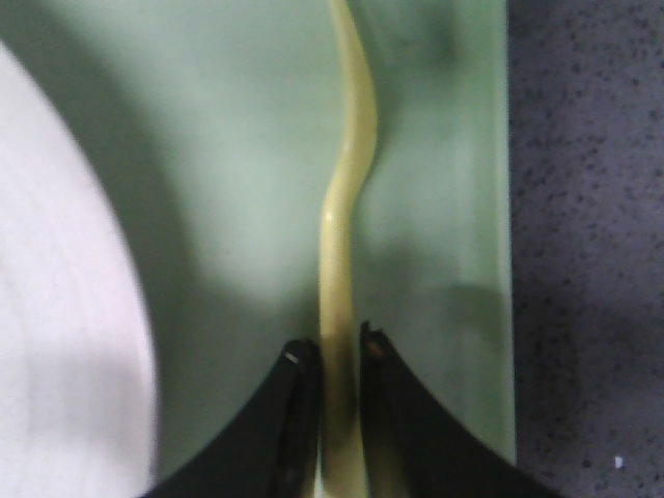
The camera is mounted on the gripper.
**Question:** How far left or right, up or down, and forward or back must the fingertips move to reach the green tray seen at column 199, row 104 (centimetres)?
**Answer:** 3.5 cm left, then 5.7 cm up, then 3.1 cm forward.

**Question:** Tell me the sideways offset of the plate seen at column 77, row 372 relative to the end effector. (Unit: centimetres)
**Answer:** 6.2 cm left.

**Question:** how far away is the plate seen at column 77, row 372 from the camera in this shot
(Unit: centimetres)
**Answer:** 12.0 cm.

